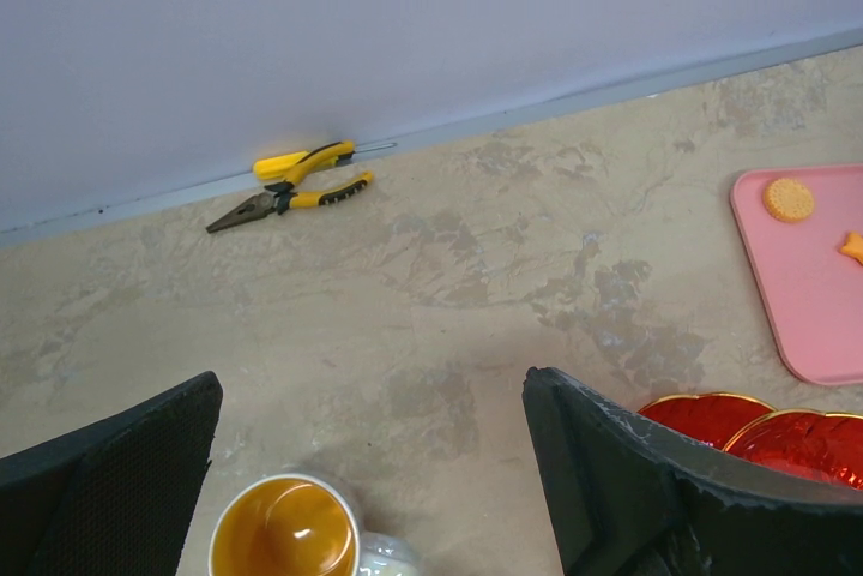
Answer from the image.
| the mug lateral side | Left. |
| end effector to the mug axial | 1.9 inches. |
